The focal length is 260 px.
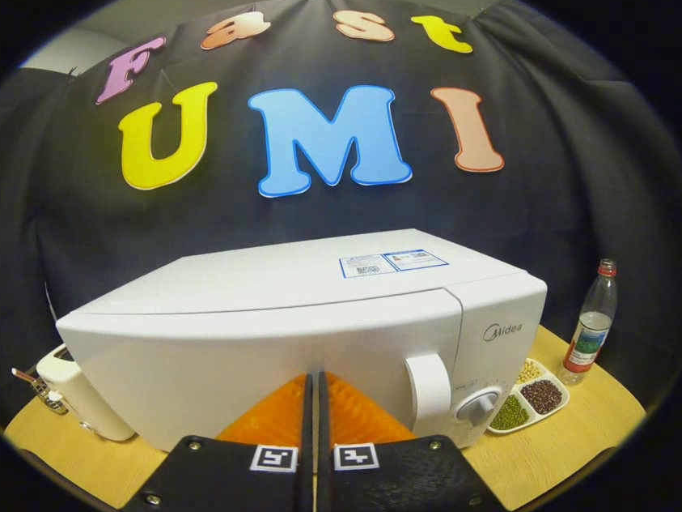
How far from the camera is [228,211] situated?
55.5 centimetres

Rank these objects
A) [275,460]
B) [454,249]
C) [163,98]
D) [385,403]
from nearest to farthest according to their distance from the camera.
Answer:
[275,460] < [385,403] < [454,249] < [163,98]

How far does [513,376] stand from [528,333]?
4.6cm

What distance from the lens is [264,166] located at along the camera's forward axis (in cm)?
54.7

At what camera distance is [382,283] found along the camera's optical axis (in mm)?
165

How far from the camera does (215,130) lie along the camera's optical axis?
0.516 m

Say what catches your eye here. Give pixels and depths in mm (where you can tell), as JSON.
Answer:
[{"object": "red cap", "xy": [607, 272]}, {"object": "wooden table", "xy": [571, 448]}, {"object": "white microwave", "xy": [278, 334], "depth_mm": 123}, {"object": "round dial", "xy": [476, 406], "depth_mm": 148}, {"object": "white toaster", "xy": [72, 395]}]

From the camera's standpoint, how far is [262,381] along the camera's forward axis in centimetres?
13.0

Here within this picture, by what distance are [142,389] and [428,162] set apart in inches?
26.83

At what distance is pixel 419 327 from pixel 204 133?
25.77 inches

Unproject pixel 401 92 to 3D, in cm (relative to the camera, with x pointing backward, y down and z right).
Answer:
(-54.3, -47.9, 16.5)

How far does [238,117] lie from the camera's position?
1.694 ft

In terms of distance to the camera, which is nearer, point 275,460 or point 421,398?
point 275,460

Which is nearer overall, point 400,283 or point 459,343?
point 459,343

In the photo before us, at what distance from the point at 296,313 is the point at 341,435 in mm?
75

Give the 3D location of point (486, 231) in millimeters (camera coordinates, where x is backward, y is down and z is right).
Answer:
(-602, -77, 372)

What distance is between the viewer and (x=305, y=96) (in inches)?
20.65

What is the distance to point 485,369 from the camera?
14.2 cm
